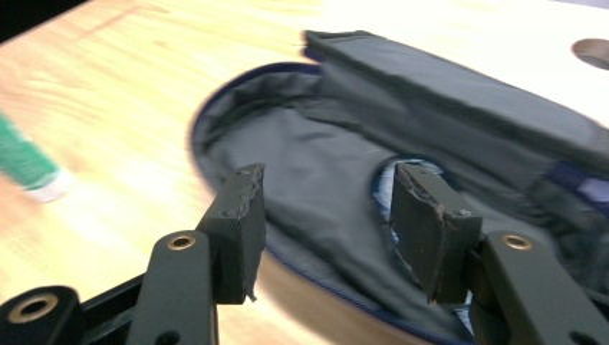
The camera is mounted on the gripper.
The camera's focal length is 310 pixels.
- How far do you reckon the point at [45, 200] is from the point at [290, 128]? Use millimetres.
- 173mm
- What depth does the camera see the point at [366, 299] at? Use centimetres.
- 15.4cm
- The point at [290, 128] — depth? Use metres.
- 0.223m
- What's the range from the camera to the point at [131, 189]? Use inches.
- 8.4in
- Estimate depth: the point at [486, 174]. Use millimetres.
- 177mm
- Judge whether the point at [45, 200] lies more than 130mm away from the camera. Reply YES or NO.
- YES
